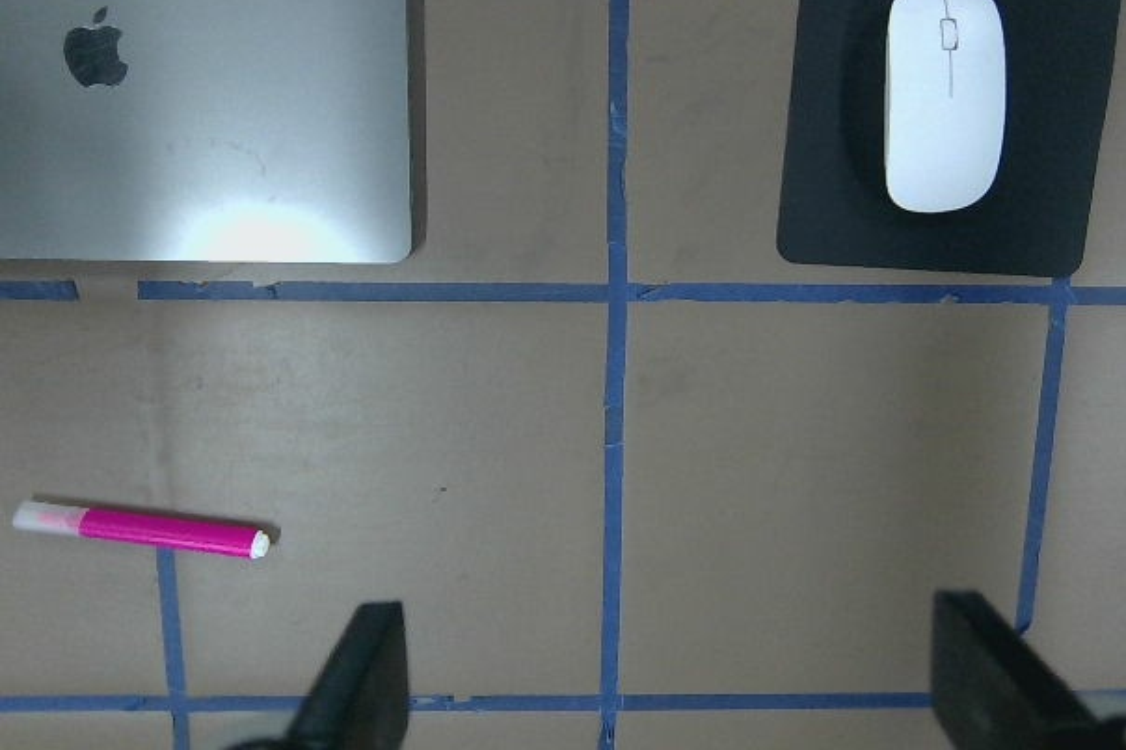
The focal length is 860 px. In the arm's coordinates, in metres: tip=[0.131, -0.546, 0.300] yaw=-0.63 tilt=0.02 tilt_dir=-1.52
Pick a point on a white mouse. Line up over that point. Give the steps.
White mouse: pixel (944, 43)
Where the gripper would land: (615, 349)
Gap right in the image ≈ 0.160 m
Gap up in the image ≈ 0.152 m
Image right, in the arm's axes = (cos(yaw), sin(yaw)) = (cos(-0.63), sin(-0.63)) = (0.808, -0.589)
Image up, in the arm's axes = (-sin(yaw), cos(yaw)) = (0.589, 0.808)
Move = gap right × image right + gap up × image up = 0.160 × (0.808, -0.589) + 0.152 × (0.589, 0.808) = (0.219, 0.029) m
Target = tip + move = (0.131, -0.546) + (0.219, 0.029) = (0.350, -0.517) m
Distance to move = √(0.219² + 0.029²) = 0.221 m
Lined up before moving (within 0.02 m)? 0.221 ≥ 0.02, so no
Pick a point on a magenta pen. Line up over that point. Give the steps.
Magenta pen: pixel (159, 531)
Where the gripper would land: (615, 349)
Gap right in the image ≈ -0.247 m
Gap up in the image ≈ -0.094 m
Image right, in the arm's axes = (cos(yaw), sin(yaw)) = (cos(-0.63), sin(-0.63)) = (0.808, -0.589)
Image up, in the arm's axes = (-sin(yaw), cos(yaw)) = (0.589, 0.808)
Move = gap right × image right + gap up × image up = -0.247 × (0.808, -0.589) + (-0.094) × (0.589, 0.808) = (-0.255, 0.070) m
Target = tip + move = (0.131, -0.546) + (-0.255, 0.070) = (-0.124, -0.476) m
Distance to move = √((-0.255)² + 0.070²) = 0.264 m
Lined up before moving (within 0.02 m)? 0.264 ≥ 0.02, so no
